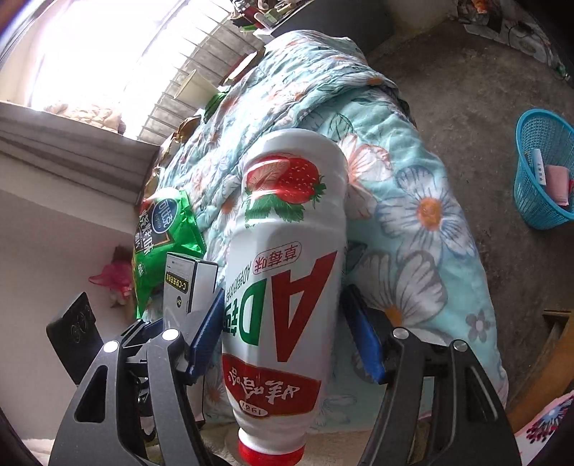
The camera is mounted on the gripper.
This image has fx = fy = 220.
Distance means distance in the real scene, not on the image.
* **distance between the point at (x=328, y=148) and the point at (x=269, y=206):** 4.4 cm
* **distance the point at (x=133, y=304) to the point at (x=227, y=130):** 135.9 cm
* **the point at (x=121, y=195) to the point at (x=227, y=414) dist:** 163.1 cm
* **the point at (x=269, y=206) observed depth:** 9.7 cm
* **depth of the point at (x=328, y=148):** 10.6 cm
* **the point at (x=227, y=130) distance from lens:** 27.3 cm
